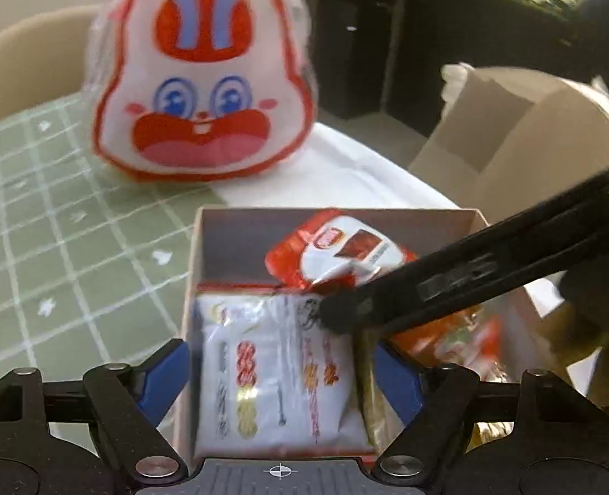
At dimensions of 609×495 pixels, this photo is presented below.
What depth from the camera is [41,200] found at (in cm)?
34.4

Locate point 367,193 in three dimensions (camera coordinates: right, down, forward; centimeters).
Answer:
(5.9, -5.0, 38.4)

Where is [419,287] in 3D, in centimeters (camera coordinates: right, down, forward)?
(3.7, 1.3, 13.0)

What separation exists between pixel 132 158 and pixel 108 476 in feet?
1.062

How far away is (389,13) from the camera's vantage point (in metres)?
1.936

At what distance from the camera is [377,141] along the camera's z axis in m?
2.081

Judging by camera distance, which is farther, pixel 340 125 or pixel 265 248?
pixel 340 125

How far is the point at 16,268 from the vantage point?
28.0cm

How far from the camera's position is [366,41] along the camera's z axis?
1989 mm

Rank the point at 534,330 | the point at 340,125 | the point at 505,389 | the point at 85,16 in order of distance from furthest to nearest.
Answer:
the point at 340,125 → the point at 85,16 → the point at 534,330 → the point at 505,389

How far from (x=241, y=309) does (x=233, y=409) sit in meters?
0.054

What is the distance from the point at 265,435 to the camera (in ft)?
0.559

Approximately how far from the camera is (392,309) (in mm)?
137

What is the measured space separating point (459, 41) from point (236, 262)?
195.8 centimetres

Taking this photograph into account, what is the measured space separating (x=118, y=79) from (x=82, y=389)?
0.965ft

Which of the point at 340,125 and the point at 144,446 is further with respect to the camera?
the point at 340,125

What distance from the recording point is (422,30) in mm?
1885

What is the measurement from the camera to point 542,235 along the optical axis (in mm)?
108

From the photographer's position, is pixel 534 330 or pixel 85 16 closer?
pixel 534 330

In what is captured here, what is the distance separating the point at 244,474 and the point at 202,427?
126mm

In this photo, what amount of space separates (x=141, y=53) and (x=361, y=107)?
83.52 inches

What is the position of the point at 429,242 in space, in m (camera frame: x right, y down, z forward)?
(0.089, -0.004, 0.289)

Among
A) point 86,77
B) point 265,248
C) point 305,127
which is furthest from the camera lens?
point 305,127
